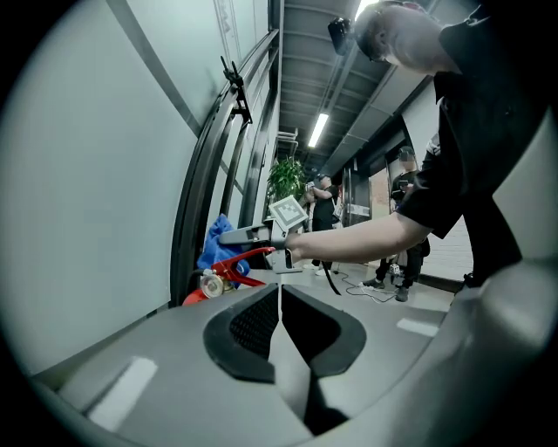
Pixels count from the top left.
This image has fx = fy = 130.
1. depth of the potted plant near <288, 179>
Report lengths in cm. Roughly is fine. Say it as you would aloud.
one hundred ninety-six centimetres
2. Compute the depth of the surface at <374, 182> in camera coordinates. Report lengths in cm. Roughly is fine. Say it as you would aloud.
three hundred seventeen centimetres
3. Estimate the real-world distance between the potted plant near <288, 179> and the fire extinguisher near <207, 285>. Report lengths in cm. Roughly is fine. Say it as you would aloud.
one hundred ninety-six centimetres
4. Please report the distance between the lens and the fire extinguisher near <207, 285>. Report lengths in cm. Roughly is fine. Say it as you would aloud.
seventeen centimetres
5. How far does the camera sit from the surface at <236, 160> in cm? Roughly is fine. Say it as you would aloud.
sixty-four centimetres
